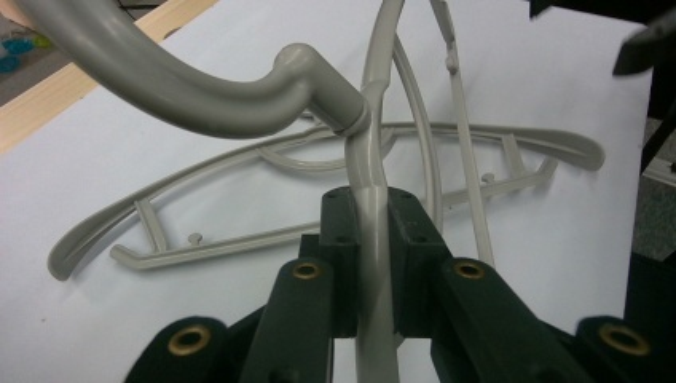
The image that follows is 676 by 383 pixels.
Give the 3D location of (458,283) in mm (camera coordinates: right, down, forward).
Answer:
(24, 18, 68)

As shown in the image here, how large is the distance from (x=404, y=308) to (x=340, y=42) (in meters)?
0.374

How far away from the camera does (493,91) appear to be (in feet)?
1.143

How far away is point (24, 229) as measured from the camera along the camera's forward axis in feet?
0.878

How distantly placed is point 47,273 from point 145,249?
0.225ft

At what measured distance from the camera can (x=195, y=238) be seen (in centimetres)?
25.7

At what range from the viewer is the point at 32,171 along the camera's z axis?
29.9cm

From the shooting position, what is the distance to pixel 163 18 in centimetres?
46.0

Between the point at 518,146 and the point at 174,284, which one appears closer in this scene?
the point at 174,284

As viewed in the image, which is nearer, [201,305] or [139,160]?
[201,305]

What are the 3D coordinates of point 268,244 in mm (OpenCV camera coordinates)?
(-52, 40, 258)

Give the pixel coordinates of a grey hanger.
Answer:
(367, 171)

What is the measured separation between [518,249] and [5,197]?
0.413m

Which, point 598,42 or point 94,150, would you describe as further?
point 598,42

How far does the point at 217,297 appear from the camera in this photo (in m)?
0.237

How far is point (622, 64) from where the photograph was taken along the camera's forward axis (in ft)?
0.527

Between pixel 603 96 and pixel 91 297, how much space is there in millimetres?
480

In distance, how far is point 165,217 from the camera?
273 millimetres
